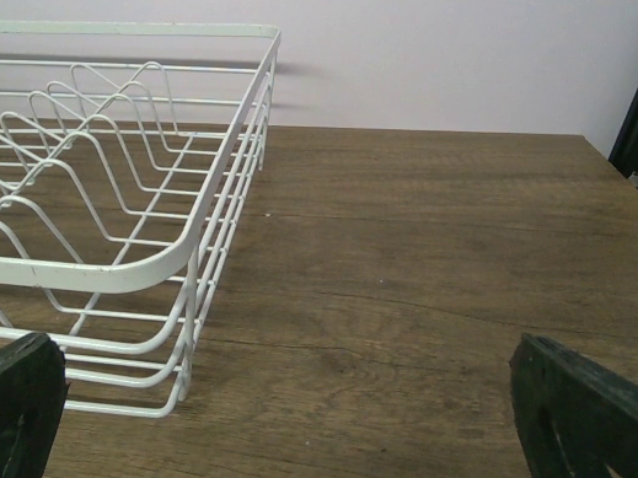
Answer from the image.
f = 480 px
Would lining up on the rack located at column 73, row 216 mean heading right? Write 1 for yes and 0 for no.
0

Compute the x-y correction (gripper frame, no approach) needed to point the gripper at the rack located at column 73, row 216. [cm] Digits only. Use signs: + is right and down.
(-16.3, 10.1)

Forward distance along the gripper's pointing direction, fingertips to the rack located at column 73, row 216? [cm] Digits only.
24.9

